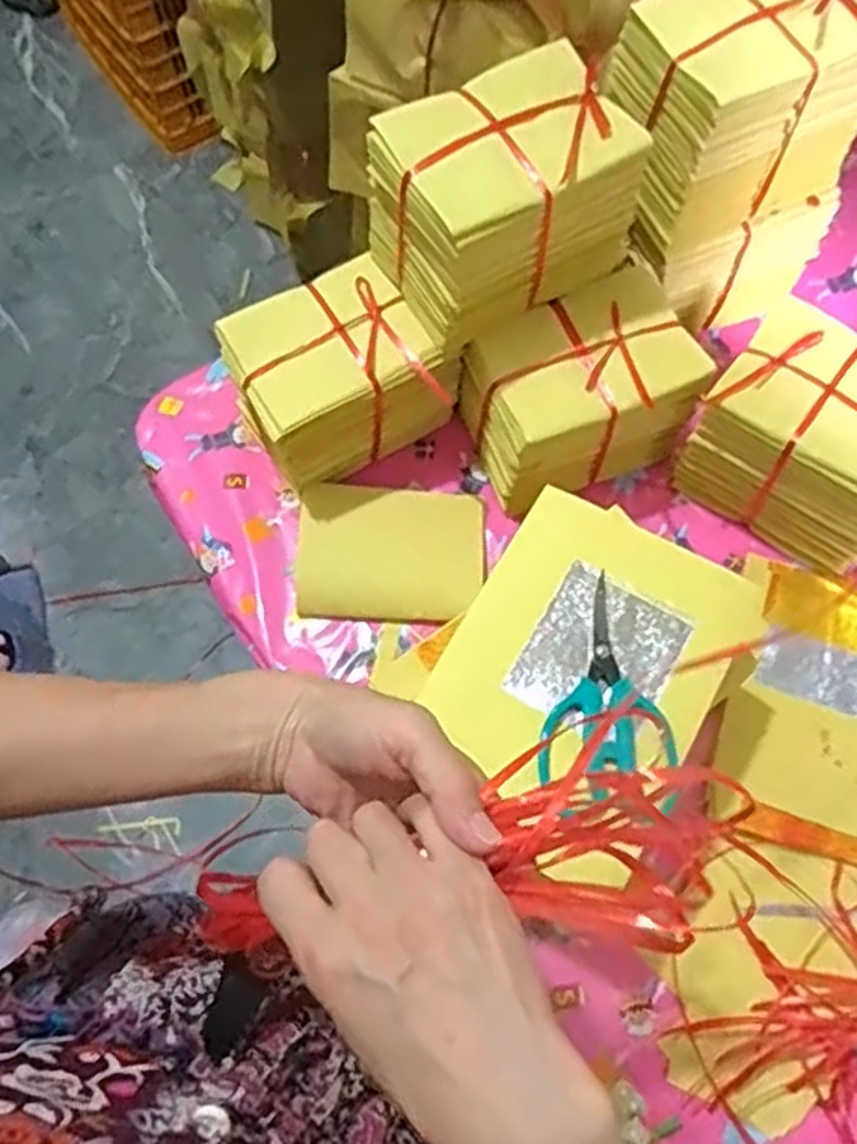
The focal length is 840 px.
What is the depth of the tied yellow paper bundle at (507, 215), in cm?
62.8
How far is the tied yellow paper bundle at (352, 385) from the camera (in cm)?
71.9
